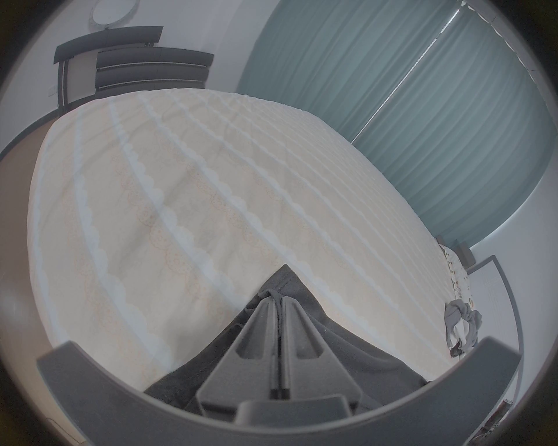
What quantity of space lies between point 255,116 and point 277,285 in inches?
18.94

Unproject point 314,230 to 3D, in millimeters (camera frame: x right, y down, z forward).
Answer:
(53, 12, 225)

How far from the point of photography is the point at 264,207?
0.204m

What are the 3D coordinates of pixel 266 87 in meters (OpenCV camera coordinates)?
(-0.147, -1.609, 1.398)

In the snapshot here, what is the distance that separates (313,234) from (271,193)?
0.289 ft

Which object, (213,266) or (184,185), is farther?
(184,185)

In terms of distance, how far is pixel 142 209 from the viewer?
0.121 metres

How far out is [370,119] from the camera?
1026 millimetres

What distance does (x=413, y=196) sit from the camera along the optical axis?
1095 mm

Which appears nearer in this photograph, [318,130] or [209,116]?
[209,116]

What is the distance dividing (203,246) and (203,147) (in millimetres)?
176

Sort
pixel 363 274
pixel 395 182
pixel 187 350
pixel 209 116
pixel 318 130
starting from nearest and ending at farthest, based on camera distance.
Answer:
pixel 187 350 < pixel 363 274 < pixel 209 116 < pixel 318 130 < pixel 395 182

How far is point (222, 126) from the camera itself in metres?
0.285

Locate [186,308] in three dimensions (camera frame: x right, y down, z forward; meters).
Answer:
(-0.076, 0.070, 0.102)

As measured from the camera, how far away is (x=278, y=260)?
169 millimetres

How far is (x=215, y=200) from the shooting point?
17.4 centimetres

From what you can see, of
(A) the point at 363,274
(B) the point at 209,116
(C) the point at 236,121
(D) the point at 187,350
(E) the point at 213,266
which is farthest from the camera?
(C) the point at 236,121

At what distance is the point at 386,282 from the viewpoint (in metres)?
0.242

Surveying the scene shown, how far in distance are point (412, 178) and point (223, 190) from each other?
1567 mm

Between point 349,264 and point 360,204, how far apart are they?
217mm

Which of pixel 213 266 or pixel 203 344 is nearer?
pixel 203 344

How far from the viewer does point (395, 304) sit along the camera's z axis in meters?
0.221

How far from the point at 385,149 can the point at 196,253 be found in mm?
1555
